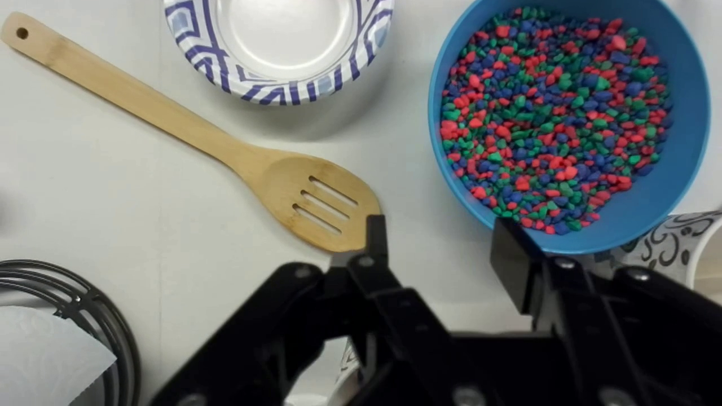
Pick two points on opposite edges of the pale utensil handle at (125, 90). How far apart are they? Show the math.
True span ≈ 2.3 cm
Edges: (117, 105), (133, 77)
Span in pixels = √((133 − 117)² + (105 − 77)²) = 32 px
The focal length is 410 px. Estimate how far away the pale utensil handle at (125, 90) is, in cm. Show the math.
Depth = focal length × true span / span in pixels = 410 × 2.3 / 32 = 29.5 cm
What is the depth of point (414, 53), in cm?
31.0
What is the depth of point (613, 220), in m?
0.270
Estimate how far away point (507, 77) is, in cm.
27.7
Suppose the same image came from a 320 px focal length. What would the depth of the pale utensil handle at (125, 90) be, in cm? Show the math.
Depth = focal length × true span / span in pixels = 320 × 2.3 / 32 = 23.0 cm
